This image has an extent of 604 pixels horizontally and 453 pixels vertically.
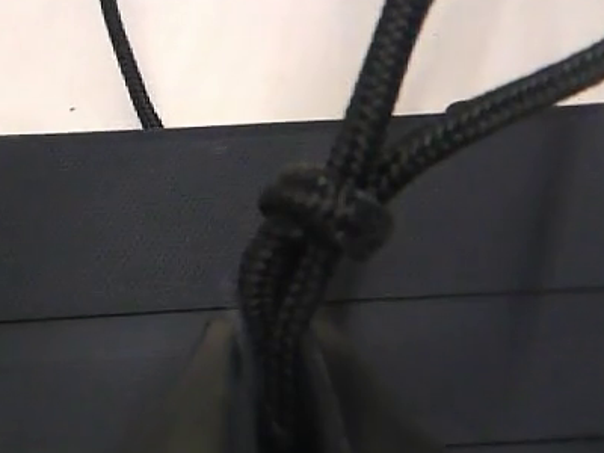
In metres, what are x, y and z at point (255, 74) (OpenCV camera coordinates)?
(-0.018, -0.061, 0.295)

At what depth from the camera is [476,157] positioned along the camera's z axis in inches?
7.68

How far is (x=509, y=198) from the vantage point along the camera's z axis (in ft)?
0.626

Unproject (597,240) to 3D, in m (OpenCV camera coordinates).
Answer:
(0.073, 0.003, 0.187)

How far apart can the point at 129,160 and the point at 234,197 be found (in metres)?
0.030

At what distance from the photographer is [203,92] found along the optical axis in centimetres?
29.1

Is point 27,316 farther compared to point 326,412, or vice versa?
point 27,316

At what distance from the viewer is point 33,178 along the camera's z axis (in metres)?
0.191

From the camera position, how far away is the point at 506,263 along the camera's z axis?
0.184 m

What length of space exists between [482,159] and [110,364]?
10.6 cm

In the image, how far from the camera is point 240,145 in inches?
7.74

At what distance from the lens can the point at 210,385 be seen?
91 millimetres

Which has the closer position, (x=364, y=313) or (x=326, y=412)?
(x=326, y=412)

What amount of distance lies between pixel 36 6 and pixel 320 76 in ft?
0.402

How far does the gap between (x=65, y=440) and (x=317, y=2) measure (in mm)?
210

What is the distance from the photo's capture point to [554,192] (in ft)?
0.630

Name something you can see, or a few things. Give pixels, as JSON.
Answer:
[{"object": "knot", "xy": [316, 215]}]
